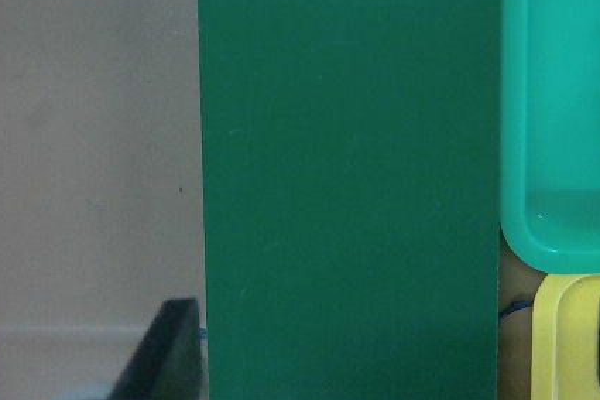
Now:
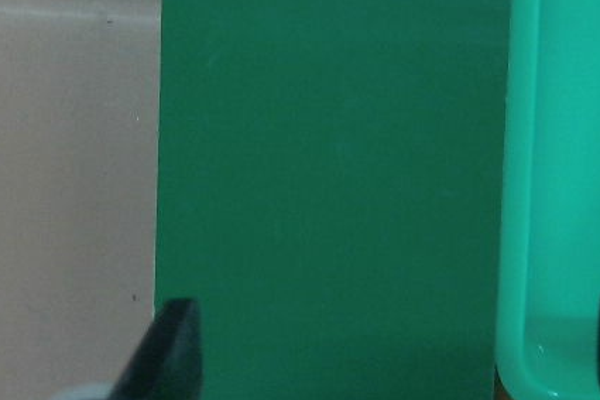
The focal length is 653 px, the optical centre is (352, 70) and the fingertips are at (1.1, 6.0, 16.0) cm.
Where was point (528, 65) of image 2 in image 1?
out of view
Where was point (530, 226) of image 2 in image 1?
[527, 112]
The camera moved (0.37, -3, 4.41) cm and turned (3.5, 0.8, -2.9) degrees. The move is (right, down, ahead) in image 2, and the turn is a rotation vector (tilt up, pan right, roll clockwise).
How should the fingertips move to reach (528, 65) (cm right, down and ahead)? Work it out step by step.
Same point in image 1: out of view, so can't triangulate
Depth by eye ≈ 32.3 cm
Right of the camera = (x - centre x) × depth / focal length = (528 - 352) × 32.3 / 653 = 8.7 cm
Down from the camera = (y - centre y) × depth / focal length = (65 - 70) × 32.3 / 653 = -0.2 cm
From the fingertips = (right, down, depth) - fingertips = (8.7, -0.2, 32.3) - (1.1, 6.0, 16.0) = (7.6, -6.2, 16.3) cm
Would the fingertips close on that exact spot? no
